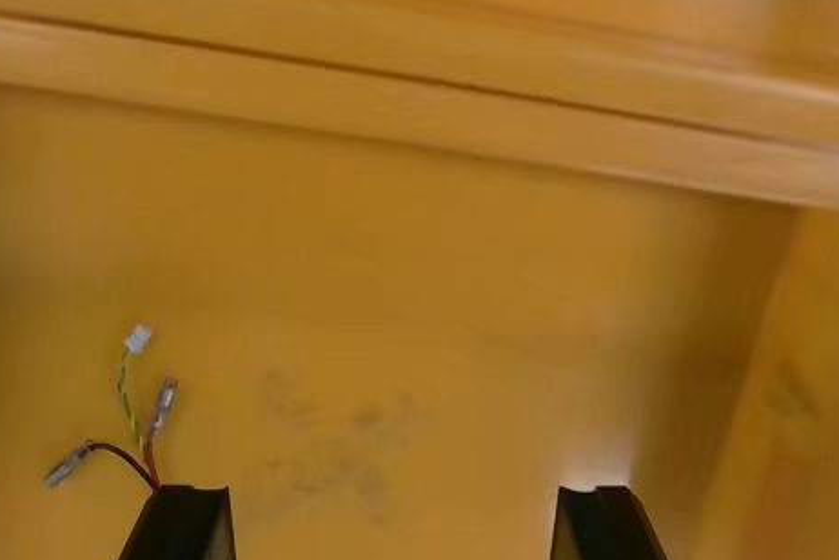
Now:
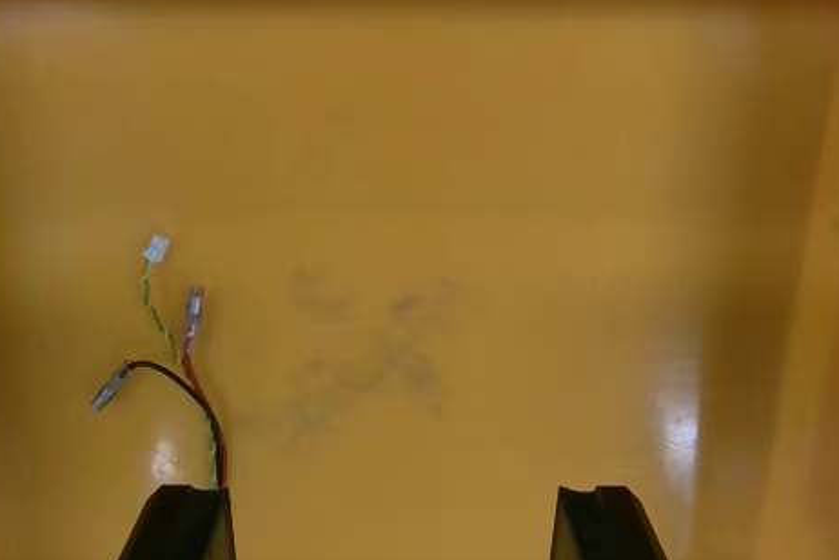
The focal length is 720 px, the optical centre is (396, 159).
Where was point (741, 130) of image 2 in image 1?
[692, 295]
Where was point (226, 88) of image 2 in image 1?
[232, 198]
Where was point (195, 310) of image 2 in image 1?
[166, 401]
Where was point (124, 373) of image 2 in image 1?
[83, 453]
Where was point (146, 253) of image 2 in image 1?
[127, 341]
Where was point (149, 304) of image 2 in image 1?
[122, 390]
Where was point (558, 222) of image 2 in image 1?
[520, 358]
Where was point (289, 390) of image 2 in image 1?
[244, 485]
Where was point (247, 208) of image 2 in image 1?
[233, 310]
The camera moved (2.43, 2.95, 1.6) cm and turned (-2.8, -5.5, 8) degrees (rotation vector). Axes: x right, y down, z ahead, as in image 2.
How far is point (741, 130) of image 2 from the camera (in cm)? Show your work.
Same point in image 1: (692, 295)
Lens distortion: small
Without the rotation = (692, 295) rotated by (2.8, 5.5, -8) degrees = (788, 215)
Disparity in y = 215 - 130 = 85 px
Pixels from centre = 215 - 159 = 56 px
Depth = (focal length × move down - pixels from centre × move ahead) / disparity = (720 × 2.95 - 56 × 1.6) / 85 = (2124 - 89.6) / 85 = 2034.4 / 85 = 23.9 cm
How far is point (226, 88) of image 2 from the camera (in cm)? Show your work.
Same point in image 1: (232, 198)
Lens distortion: small
Without the rotation = (232, 198) rotated by (2.8, 5.5, -8) degrees = (308, 180)
Disparity in y = 180 - 88 = 92 px
Pixels from centre = 180 - 159 = 21 px
Depth = (focal length × move down - pixels from centre × move ahead) / disparity = (720 × 2.95 - 21 × 1.6) / 92 = (2124 - 33.6) / 92 = 2090.4 / 92 = 22.7 cm
